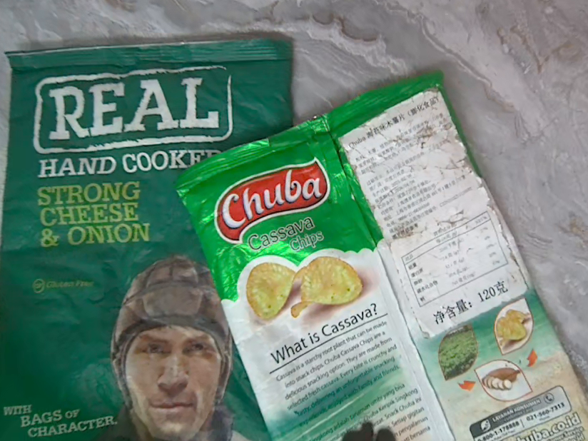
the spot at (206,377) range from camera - 33 cm
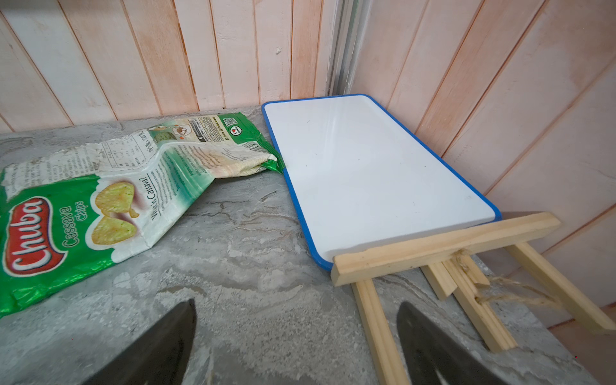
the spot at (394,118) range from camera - 36 cm
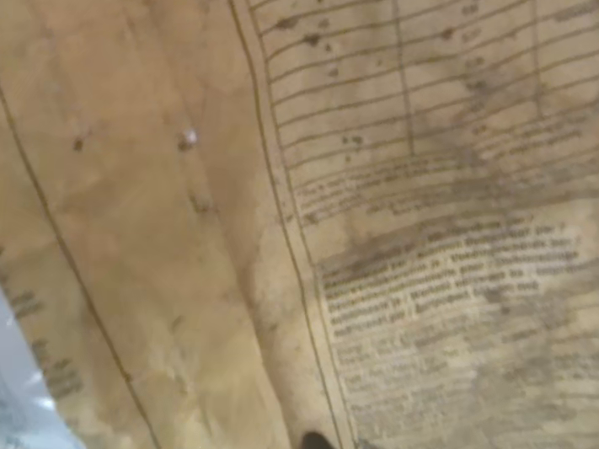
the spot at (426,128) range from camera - 11 cm
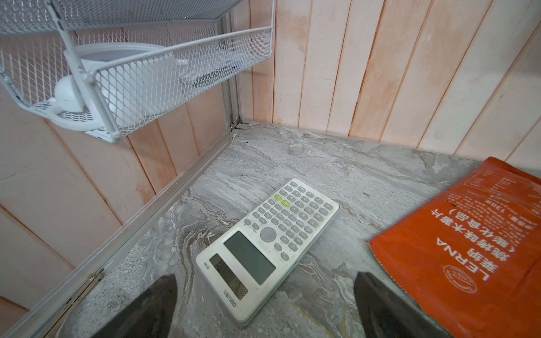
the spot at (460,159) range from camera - 32 cm
